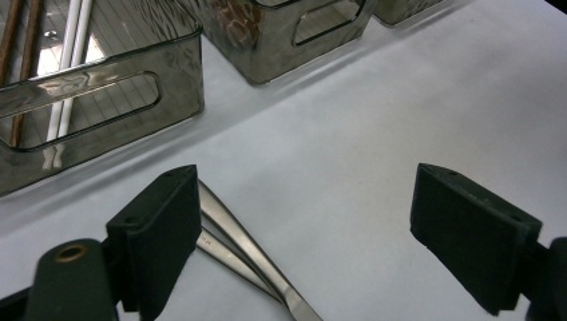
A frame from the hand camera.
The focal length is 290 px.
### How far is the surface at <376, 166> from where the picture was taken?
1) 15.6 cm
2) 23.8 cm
2) 23.8 cm

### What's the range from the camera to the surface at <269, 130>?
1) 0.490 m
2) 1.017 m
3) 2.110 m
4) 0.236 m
4) 0.236 m

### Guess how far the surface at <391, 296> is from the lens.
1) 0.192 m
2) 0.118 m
1) 0.192 m

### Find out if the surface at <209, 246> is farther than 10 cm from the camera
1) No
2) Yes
2) Yes

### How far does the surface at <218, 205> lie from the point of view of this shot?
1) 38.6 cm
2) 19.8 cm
2) 19.8 cm

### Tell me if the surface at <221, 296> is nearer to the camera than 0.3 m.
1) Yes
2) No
1) Yes

